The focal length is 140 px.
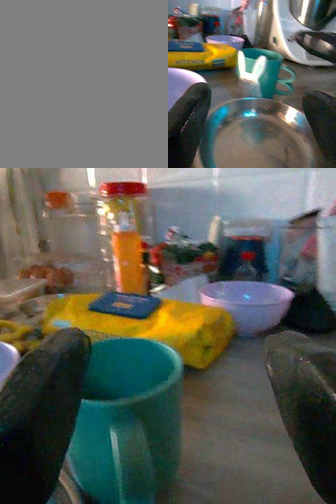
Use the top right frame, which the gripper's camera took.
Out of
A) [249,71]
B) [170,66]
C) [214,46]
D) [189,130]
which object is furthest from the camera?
[214,46]

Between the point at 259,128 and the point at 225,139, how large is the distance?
0.173 feet

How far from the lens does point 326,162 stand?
0.241ft

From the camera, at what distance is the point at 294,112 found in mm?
218

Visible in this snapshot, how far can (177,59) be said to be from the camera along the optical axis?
320mm

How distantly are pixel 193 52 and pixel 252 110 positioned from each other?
23.0cm

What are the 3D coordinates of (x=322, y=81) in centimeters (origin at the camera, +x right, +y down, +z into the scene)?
(20.0, -0.8, 40.8)

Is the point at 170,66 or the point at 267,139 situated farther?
the point at 170,66

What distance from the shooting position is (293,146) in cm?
18.5

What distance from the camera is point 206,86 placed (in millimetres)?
92

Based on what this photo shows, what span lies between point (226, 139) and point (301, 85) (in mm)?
253

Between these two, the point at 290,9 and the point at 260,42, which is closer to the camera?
the point at 290,9

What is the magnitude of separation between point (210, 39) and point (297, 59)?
30.1 cm

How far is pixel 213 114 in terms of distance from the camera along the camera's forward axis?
7.55 inches

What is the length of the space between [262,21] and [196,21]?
0.286 metres

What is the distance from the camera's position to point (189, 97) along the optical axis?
0.239ft

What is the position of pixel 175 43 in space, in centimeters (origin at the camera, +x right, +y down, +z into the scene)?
(-20.0, -10.7, 36.3)

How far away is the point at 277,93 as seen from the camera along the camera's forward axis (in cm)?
27.5

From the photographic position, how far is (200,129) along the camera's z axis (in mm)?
80

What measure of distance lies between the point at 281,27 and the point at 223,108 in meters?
0.394

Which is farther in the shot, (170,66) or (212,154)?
(170,66)

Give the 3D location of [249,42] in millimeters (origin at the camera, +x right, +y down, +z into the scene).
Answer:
(-13, -178, 600)

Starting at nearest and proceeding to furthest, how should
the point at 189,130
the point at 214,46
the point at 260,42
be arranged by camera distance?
the point at 189,130, the point at 214,46, the point at 260,42
